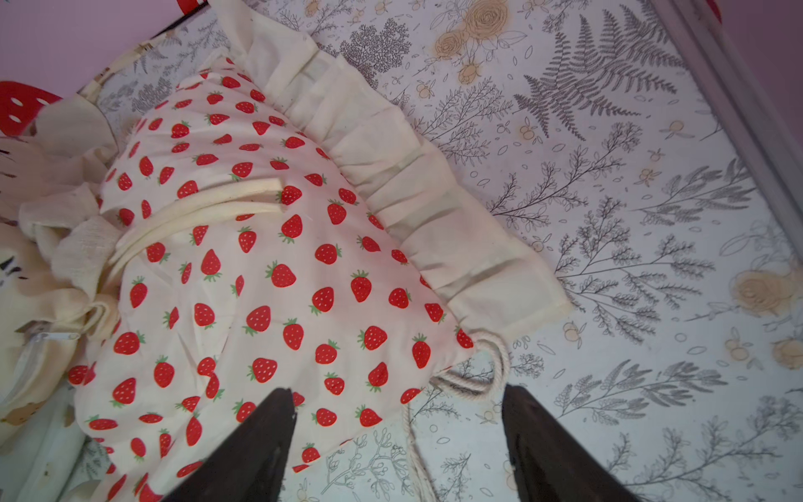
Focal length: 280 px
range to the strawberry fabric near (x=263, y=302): 7.9 inches.
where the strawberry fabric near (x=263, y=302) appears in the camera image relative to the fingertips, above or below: Above.
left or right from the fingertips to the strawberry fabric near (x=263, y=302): Left.
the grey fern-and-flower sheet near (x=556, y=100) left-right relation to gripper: Right.
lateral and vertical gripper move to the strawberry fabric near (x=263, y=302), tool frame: Left: 3.8 inches; down: 1.4 inches.
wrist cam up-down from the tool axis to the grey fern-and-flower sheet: Up: 3.4 inches.
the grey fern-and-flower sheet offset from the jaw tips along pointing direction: 8.6 inches.
